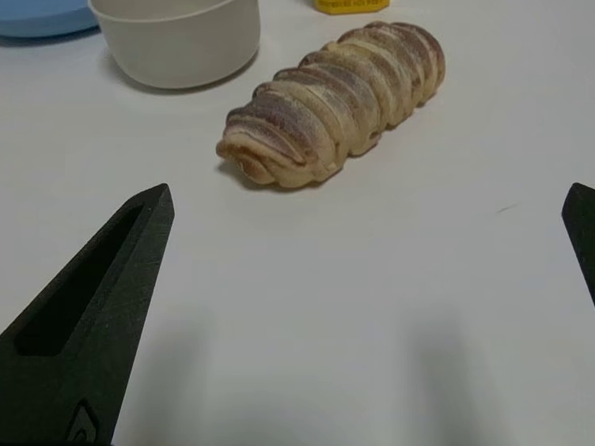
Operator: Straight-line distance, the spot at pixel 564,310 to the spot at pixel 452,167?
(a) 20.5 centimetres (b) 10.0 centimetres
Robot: b
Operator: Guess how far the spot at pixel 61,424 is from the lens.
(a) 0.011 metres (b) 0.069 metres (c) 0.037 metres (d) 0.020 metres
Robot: b
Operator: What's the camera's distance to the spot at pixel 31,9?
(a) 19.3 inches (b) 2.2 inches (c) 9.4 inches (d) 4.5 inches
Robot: a
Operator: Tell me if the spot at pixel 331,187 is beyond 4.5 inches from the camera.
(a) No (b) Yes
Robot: b
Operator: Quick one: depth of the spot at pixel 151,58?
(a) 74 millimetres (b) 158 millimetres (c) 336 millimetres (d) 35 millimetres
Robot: c
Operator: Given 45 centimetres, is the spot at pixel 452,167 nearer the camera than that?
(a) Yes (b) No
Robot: a
